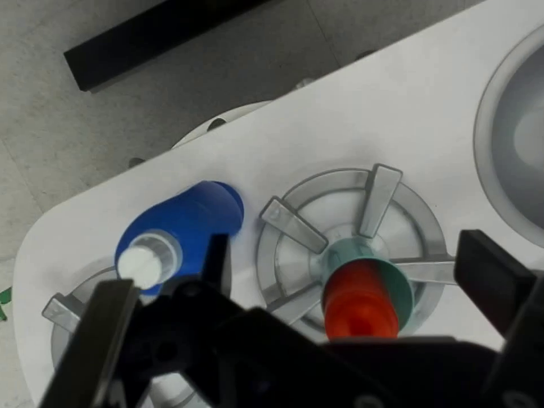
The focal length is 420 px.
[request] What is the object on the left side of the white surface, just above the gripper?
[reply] It is a blue bottle with a white cap.
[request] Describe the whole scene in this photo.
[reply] A black gripper reaches over a white surface with grey, round burner-like parts and a grey basin at the right edge. A blue bottle with a white cap is on the left, and a teal cup holding a red-orange object sits on the middle burner. A grey floor shows beyond the edge of the surface.
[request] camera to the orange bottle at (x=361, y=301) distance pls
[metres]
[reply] 0.189 m
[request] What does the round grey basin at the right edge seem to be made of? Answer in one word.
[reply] Plastic
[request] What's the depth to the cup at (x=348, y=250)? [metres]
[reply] 0.261 m
